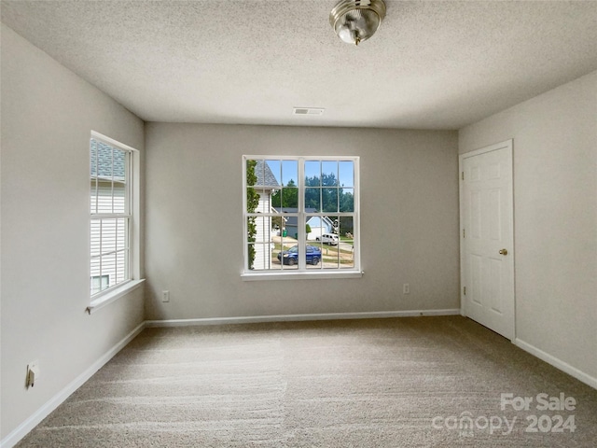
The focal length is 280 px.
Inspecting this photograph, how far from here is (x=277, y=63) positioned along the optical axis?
204 cm

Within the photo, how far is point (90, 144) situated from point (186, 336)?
2.11m

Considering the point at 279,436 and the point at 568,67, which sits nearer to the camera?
the point at 279,436

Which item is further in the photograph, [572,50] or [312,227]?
[312,227]

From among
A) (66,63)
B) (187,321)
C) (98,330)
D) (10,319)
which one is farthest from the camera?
(187,321)

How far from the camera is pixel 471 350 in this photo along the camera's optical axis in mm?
2723

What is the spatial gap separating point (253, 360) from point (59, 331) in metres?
1.50

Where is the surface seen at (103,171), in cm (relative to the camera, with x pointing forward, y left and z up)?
(264, 185, 50)

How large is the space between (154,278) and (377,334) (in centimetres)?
267

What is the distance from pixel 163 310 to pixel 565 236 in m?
4.13

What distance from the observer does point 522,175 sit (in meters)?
2.76

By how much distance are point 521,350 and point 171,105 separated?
13.9 feet

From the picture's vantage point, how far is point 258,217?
355 cm

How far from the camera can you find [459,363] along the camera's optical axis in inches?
98.0

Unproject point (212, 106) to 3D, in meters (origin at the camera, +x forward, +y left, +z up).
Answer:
(2.86, 0.88, 1.20)

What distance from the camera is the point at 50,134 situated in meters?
1.92

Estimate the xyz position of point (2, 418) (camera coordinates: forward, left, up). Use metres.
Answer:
(1.58, 1.67, -1.10)

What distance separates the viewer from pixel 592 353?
7.14 ft

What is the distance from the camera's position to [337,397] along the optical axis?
2.05 metres

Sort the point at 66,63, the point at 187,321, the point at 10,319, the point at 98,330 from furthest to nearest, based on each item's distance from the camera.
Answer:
the point at 187,321, the point at 98,330, the point at 66,63, the point at 10,319

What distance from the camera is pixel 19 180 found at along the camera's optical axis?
1682 mm

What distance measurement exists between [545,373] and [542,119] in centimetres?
222

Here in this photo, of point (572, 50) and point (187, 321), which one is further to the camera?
point (187, 321)
